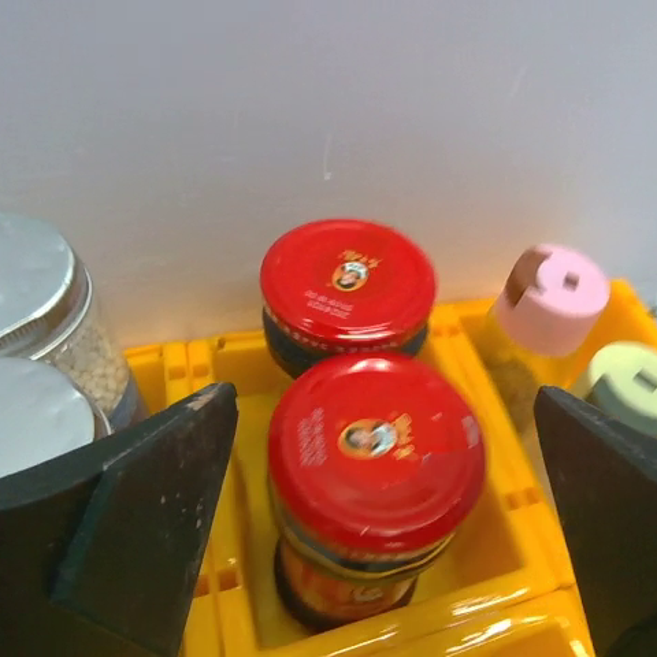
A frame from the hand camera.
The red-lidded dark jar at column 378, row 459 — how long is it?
approximately 8.9 cm
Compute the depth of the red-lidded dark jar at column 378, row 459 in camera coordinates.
approximately 15.3 cm
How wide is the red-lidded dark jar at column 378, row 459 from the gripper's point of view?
approximately 6.0 cm
